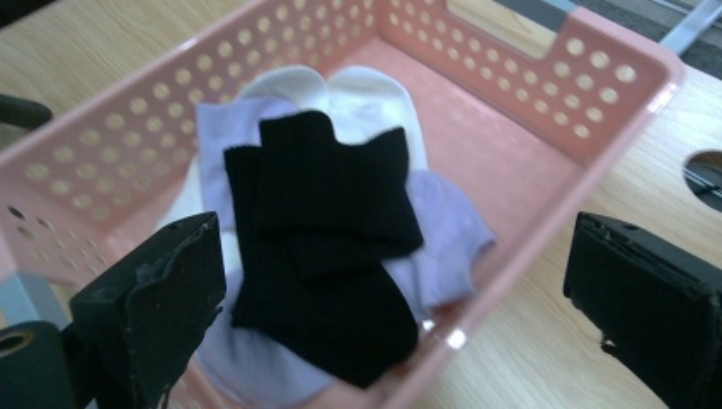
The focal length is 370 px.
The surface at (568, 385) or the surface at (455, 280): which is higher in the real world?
The surface at (455, 280).
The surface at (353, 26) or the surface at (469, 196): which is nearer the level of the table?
The surface at (469, 196).
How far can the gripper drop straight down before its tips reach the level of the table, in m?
About 0.117 meters.
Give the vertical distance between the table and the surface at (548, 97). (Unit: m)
About 0.031 meters.
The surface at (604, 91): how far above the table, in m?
About 0.054 meters.
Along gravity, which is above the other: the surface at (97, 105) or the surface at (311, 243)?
The surface at (97, 105).
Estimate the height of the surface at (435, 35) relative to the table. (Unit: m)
About 0.028 meters.
